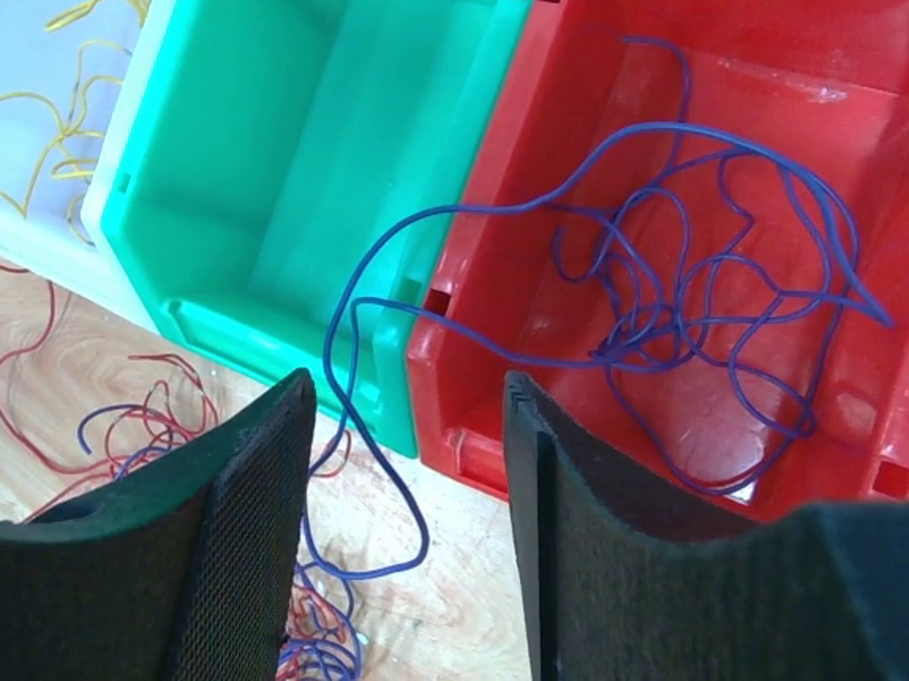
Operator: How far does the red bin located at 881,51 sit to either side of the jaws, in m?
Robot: right: 0.134
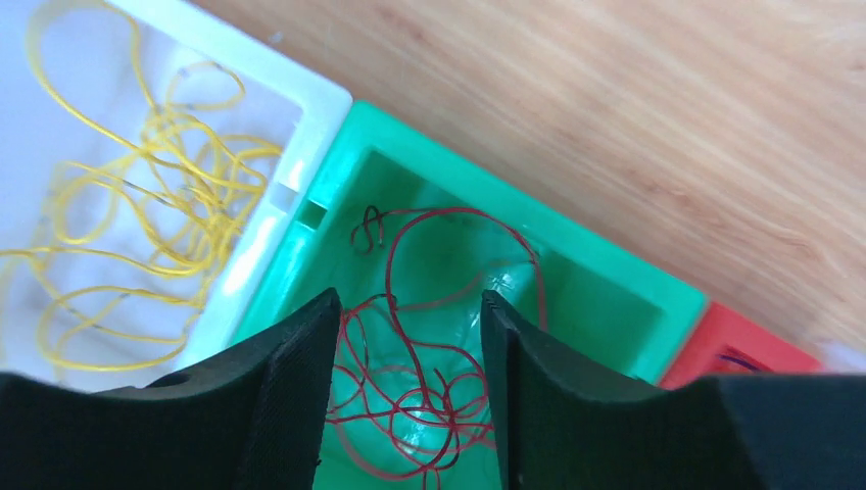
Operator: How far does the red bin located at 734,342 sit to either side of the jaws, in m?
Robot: right: 0.099
